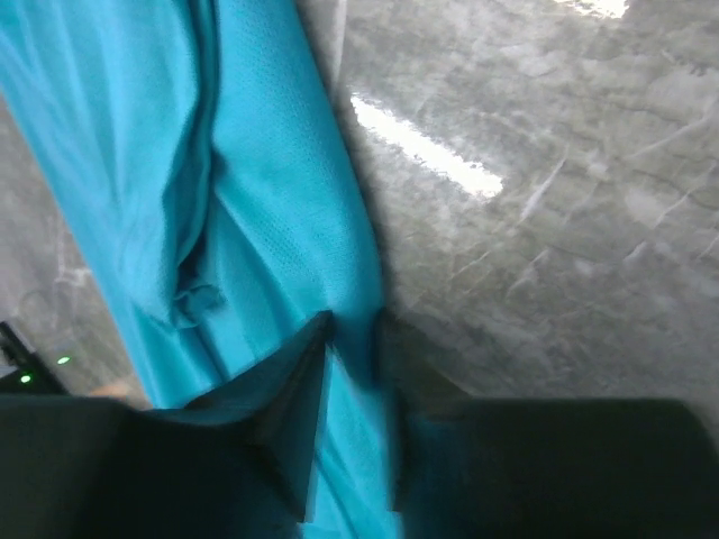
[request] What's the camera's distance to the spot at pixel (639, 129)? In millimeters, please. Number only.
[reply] 87
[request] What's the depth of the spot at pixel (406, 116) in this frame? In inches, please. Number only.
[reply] 4.6
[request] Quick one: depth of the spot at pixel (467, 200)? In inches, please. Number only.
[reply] 4.5
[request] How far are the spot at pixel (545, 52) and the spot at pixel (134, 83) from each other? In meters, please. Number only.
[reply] 0.130
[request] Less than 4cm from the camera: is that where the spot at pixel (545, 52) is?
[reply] No
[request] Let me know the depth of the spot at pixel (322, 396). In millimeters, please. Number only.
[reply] 157
